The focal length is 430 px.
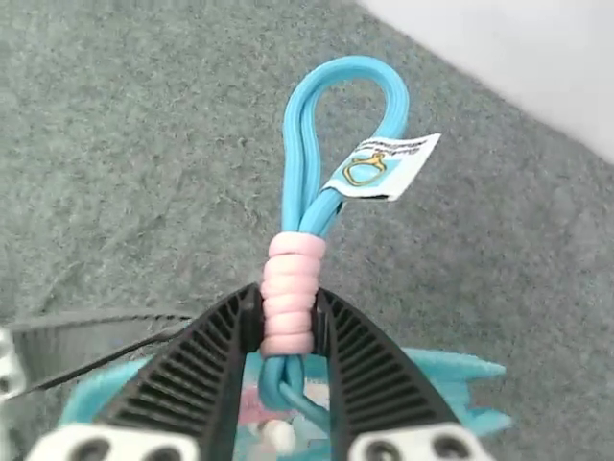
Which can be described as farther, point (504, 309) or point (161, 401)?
point (504, 309)

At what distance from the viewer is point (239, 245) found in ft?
1.121

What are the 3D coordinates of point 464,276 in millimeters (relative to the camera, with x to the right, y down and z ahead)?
(126, 38, 369)

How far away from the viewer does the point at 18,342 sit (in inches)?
5.79

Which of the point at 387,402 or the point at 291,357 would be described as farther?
the point at 291,357

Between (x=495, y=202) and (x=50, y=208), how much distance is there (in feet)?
1.210

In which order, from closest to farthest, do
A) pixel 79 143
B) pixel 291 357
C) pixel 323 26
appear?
1. pixel 291 357
2. pixel 79 143
3. pixel 323 26

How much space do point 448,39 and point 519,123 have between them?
10.7cm

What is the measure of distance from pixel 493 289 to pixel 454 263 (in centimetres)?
4.0

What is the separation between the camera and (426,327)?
350mm

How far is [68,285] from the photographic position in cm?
31.1

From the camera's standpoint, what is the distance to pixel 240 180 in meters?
0.358

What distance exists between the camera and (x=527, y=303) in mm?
371

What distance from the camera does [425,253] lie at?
0.368 metres

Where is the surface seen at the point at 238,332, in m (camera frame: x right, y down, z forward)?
(-0.020, 0.027, 0.113)

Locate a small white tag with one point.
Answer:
(379,168)

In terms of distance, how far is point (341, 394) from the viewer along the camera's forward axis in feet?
0.311

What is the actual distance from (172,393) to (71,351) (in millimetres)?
92
